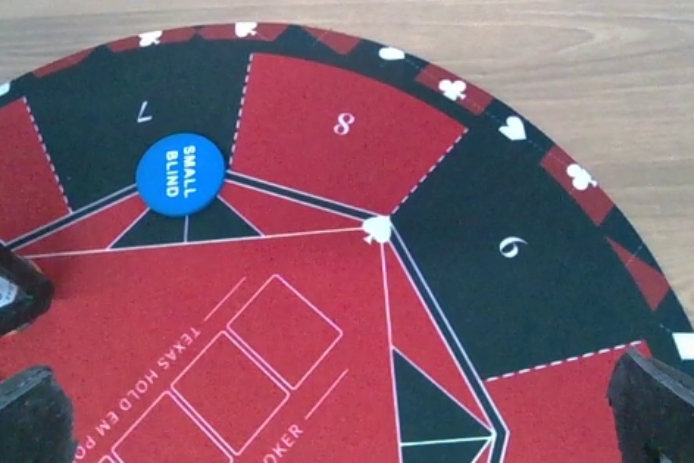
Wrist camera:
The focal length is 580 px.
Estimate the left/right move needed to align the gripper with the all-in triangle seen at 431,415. right: 0.042 m
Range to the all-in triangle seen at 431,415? 0.258 m
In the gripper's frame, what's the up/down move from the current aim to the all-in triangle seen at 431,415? down: 0.130 m
